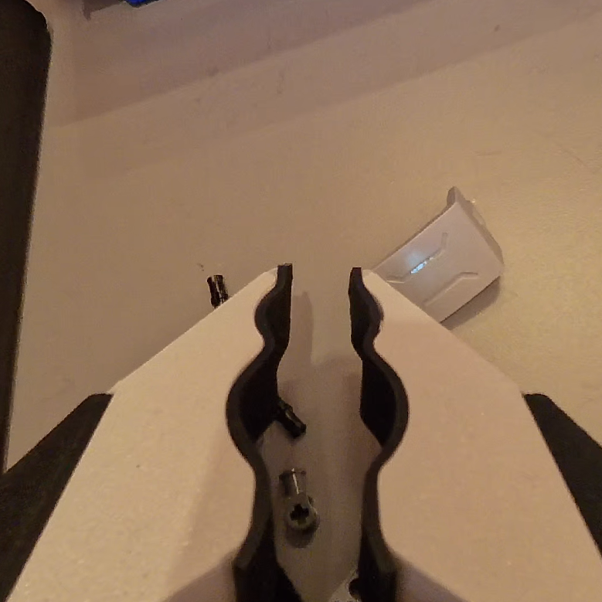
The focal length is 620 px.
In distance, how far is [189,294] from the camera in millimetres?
201

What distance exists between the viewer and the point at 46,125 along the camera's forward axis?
25.1cm

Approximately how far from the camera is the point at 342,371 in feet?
0.579

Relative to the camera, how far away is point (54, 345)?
0.671 feet

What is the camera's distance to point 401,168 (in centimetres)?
20.1

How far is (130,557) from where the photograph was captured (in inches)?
2.71

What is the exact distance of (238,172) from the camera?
0.217m

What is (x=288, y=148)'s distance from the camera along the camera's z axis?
0.711 ft
